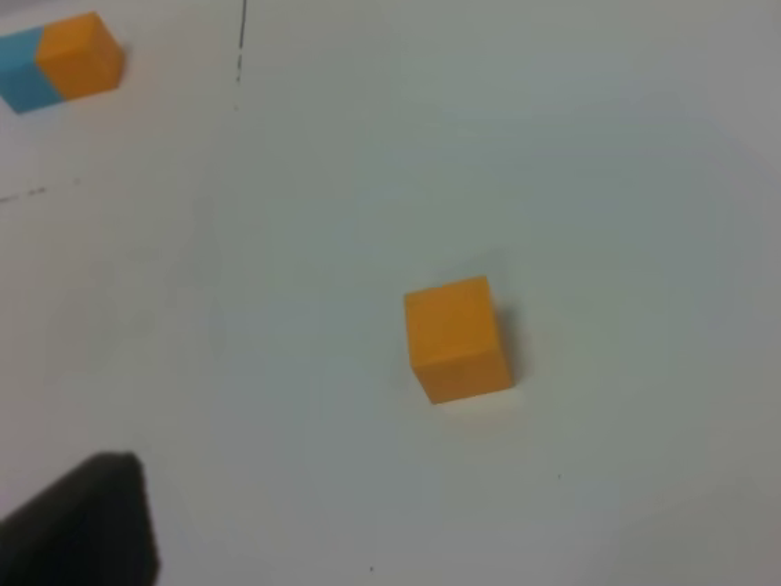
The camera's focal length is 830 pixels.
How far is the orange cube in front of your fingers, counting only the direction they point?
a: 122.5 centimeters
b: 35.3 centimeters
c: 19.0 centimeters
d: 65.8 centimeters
c

